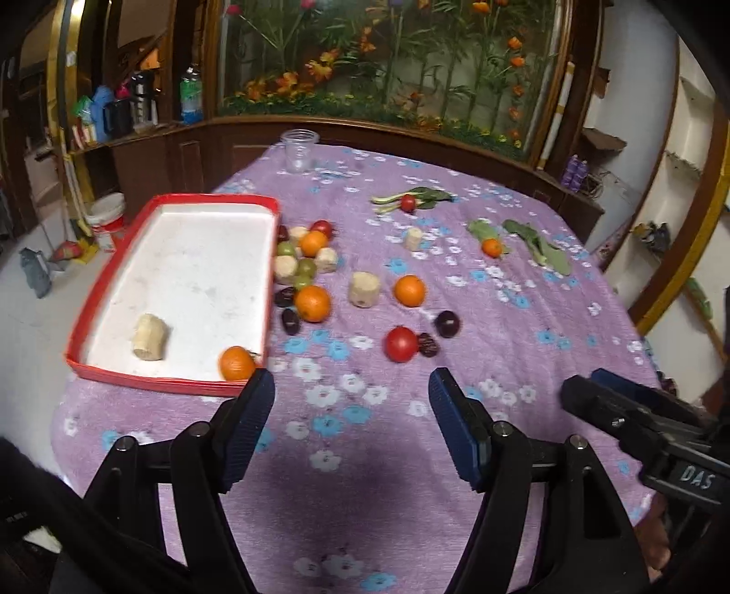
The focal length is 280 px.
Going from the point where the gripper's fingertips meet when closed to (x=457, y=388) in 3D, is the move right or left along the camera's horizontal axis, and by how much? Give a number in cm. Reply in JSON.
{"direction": "right", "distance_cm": 4.0}

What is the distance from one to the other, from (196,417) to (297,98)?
143.3 cm

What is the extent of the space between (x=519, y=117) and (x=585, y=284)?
129.5 cm

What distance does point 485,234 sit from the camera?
1.491ft

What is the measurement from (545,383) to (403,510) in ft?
0.710

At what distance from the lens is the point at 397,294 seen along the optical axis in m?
0.307

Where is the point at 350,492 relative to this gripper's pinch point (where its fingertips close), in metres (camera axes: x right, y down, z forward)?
(0.000, 0.104, 0.038)

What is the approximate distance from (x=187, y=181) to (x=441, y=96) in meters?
1.428

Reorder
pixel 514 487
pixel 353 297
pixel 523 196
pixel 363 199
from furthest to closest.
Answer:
pixel 523 196 > pixel 363 199 > pixel 353 297 > pixel 514 487

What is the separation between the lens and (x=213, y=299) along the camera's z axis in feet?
0.895

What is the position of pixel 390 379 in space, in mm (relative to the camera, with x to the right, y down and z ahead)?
(35, 72, 245)

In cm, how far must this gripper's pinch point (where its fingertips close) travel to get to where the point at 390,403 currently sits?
11.7

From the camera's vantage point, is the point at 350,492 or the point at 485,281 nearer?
the point at 350,492

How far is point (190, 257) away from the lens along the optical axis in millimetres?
308

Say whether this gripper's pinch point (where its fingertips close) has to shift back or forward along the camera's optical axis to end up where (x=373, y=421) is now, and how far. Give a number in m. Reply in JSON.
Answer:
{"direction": "forward", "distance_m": 0.085}

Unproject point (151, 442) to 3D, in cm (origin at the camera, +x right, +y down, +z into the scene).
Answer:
(-15.9, 11.3, 16.0)

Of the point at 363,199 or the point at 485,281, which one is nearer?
the point at 485,281

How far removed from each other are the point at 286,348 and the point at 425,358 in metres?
0.134

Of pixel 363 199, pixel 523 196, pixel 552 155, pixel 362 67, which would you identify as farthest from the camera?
pixel 552 155

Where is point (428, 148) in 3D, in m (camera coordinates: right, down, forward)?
(0.391, -0.762, 1.240)

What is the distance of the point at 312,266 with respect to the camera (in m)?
0.319

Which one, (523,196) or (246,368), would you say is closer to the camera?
(246,368)

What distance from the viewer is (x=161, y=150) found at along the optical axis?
1.038 meters

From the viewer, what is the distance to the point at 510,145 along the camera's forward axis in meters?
1.216

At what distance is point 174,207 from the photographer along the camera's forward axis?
358 mm

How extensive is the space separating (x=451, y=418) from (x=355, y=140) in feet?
4.617

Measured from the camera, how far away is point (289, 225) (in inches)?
15.49
